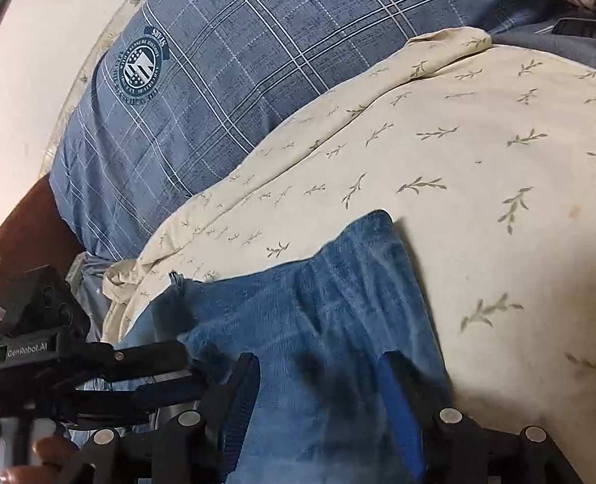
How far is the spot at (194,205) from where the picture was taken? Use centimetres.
49.9 cm
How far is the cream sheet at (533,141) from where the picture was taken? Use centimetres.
11.6 cm
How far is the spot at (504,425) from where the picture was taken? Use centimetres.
6.6 cm
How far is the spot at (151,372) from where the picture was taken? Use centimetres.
14.9 cm
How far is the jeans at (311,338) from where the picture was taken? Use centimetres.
13.5 cm
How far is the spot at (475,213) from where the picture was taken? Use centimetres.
12.2 cm
